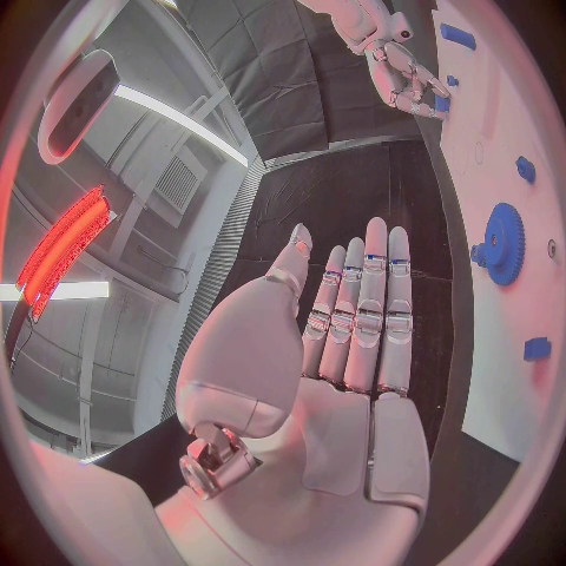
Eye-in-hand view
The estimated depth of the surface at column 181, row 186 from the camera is 180 centimetres.
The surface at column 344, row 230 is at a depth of 79 centimetres.
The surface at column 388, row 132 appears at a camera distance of 75 centimetres.
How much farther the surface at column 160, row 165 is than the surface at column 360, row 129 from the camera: 50 centimetres.
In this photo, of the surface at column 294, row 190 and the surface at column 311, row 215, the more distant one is the surface at column 294, row 190.
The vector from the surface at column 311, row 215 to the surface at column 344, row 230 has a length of 25 centimetres.
